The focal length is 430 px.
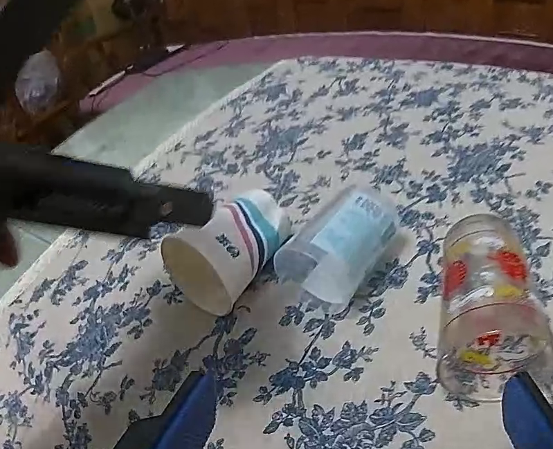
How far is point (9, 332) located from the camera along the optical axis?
0.381m

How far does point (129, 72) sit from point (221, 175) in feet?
4.549

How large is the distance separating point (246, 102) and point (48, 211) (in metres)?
0.545

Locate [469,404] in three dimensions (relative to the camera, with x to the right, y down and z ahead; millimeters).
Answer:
(107, 102, 207)

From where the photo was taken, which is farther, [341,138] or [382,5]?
[382,5]

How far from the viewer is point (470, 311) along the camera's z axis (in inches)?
7.50

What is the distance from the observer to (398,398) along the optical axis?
0.226 metres

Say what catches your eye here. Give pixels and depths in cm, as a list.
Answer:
- blue label (338,251): 26.4 cm

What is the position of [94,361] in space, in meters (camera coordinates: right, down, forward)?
(-0.155, 0.107, 0.317)

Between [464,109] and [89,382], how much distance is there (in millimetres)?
495

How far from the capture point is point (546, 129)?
0.404m

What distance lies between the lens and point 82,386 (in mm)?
299

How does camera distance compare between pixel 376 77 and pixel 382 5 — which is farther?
pixel 382 5

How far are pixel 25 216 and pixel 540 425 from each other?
6.55 inches

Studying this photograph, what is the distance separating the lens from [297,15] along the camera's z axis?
1.439 m

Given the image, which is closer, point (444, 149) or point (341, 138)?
point (444, 149)

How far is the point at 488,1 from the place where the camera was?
3.328 feet

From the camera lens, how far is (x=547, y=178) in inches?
13.32
